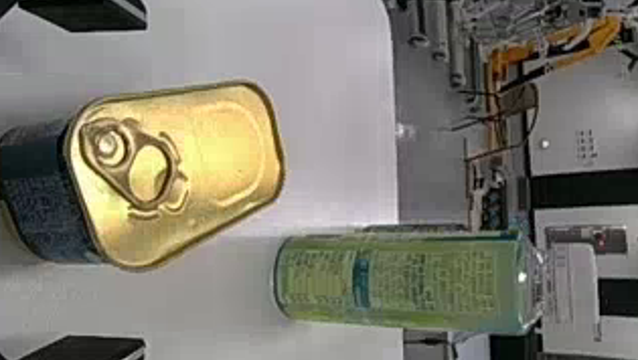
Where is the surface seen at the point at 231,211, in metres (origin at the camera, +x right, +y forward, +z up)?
(-0.035, 0.181, -0.013)

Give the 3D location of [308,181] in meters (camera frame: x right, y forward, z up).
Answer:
(-0.007, 0.325, -0.001)

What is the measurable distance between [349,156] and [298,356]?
0.17 m

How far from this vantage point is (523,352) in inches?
49.49

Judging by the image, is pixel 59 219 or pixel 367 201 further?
pixel 367 201

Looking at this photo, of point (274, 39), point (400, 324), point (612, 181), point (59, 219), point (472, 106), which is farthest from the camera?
point (612, 181)

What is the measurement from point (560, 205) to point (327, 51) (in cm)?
805.7

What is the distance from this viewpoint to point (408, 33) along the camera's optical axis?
126.08 inches

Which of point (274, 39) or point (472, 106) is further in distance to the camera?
point (472, 106)

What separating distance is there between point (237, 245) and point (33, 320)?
0.11 meters

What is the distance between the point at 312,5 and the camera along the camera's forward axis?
1.152 ft

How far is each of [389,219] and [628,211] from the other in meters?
8.02

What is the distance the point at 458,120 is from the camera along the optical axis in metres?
4.41

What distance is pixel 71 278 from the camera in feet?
0.57

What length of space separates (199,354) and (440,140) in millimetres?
3771

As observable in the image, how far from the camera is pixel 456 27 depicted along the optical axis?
4075mm

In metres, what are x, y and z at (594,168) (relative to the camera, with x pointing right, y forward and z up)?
(4.637, 6.991, 0.189)

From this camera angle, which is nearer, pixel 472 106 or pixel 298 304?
pixel 298 304

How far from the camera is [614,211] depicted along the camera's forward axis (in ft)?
22.39

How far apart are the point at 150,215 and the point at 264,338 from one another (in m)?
0.15

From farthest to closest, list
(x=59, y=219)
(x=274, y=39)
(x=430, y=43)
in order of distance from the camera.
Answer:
(x=430, y=43), (x=274, y=39), (x=59, y=219)

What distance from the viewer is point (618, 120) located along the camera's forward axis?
685.8 cm

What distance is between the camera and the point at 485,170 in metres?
4.70
